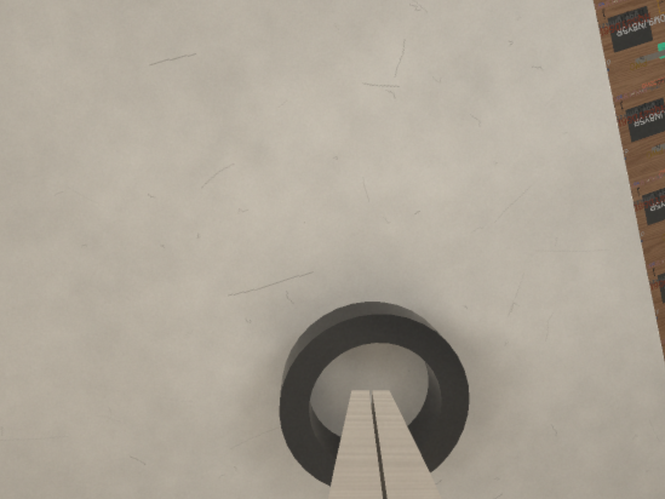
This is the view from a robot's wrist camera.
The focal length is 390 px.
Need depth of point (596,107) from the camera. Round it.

23 cm

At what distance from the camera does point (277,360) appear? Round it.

24 cm

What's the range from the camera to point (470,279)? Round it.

24 cm

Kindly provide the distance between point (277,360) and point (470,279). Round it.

13 cm

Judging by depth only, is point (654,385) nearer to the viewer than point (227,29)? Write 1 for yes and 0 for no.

0

